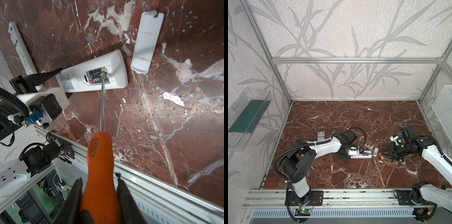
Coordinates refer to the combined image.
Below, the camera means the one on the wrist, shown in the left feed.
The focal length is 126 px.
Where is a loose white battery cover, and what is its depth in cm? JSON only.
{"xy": [146, 40], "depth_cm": 14.9}
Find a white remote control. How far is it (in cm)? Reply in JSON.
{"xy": [114, 64], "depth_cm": 17.4}
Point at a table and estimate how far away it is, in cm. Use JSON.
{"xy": [214, 136], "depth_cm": 14.5}
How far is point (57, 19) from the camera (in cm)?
23.9
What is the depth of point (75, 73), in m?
0.24
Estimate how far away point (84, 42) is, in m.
0.22
